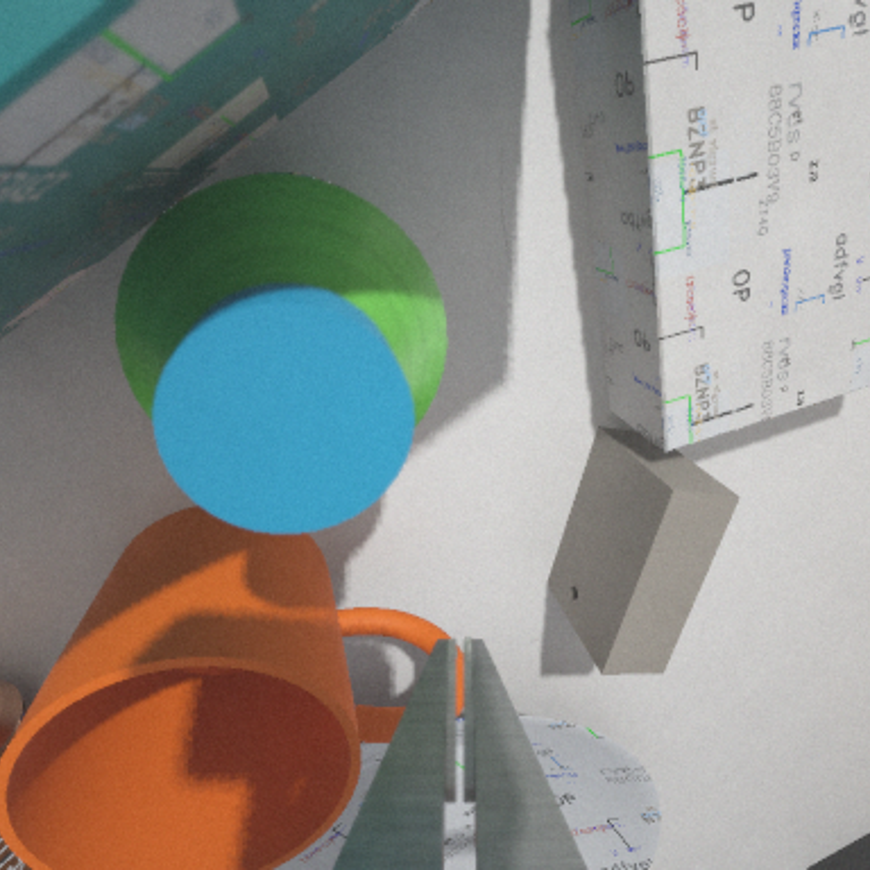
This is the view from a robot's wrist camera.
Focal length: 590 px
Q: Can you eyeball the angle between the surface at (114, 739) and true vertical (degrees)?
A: 4
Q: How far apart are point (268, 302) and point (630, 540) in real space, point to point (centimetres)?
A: 17
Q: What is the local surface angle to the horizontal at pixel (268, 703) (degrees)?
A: 86
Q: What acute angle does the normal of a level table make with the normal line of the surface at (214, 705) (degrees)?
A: 86
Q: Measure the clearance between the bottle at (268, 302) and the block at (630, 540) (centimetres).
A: 10
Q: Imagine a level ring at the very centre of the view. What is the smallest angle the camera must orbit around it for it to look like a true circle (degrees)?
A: 26
